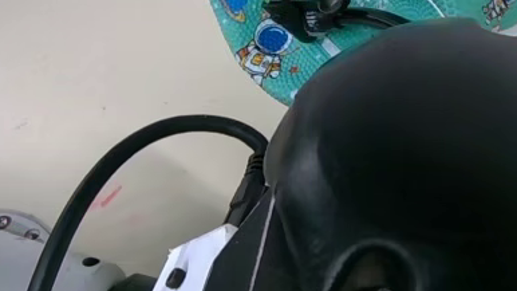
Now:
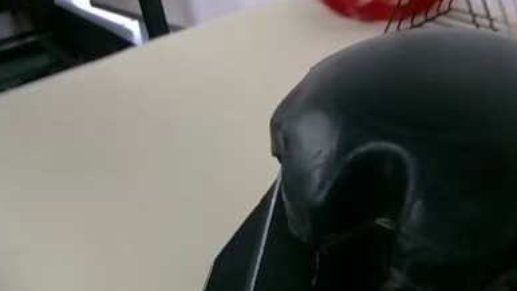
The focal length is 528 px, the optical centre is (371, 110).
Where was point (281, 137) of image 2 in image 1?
on the gripper
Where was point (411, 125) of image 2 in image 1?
on the gripper
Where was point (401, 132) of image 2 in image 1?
on the gripper
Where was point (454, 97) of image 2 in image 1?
on the gripper
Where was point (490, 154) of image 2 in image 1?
on the gripper
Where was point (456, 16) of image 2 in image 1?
out of view
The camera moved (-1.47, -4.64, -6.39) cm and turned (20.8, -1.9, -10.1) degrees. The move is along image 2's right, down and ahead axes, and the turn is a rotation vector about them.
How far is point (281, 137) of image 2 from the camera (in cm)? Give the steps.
Same point in image 1: it moves with the camera, so can't triangulate
Depth by eye ≈ 6.7 cm
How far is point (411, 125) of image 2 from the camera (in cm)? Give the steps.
Same point in image 1: it moves with the camera, so can't triangulate
Depth by eye ≈ 5.9 cm
